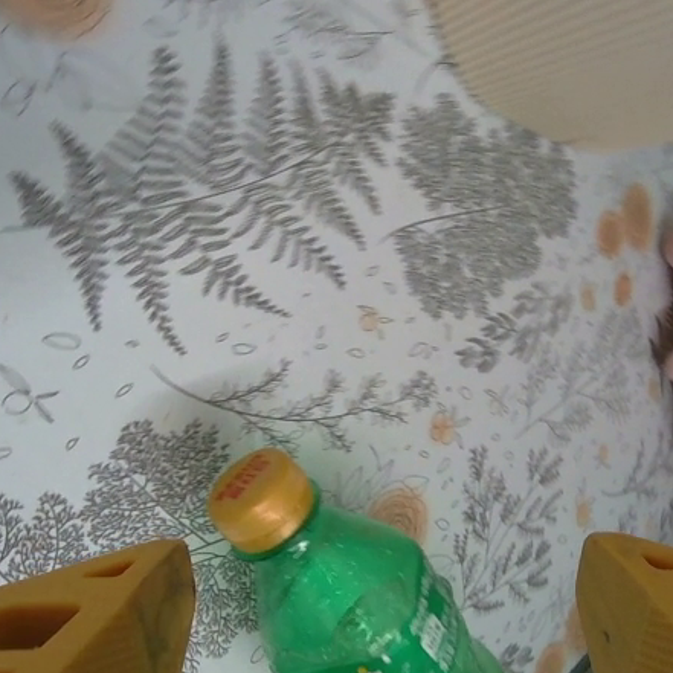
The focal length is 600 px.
Which way the yellow cap @ (260, 502) moves to reach the green bottle @ (365, 631), left or right in the image: right.
best vertical move in the frame to get away from the green bottle @ (365, 631): up
Vertical direction of the green bottle @ (365, 631) from the yellow cap @ (260, 502) in the frame: down
